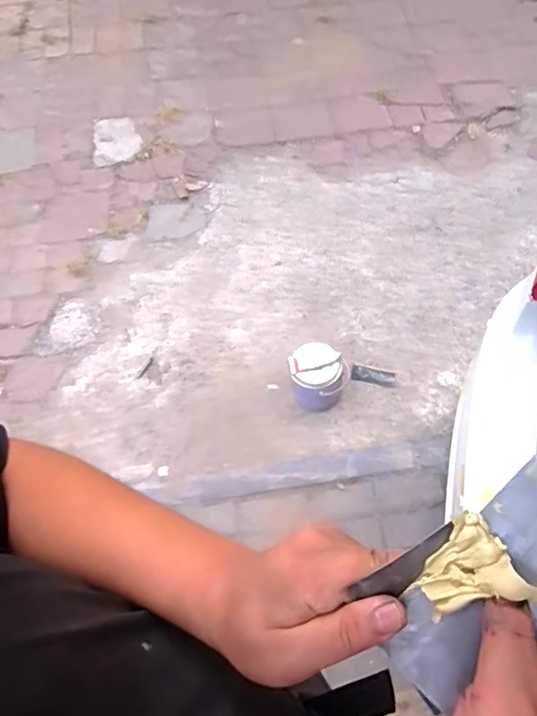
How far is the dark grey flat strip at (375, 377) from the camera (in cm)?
172.0
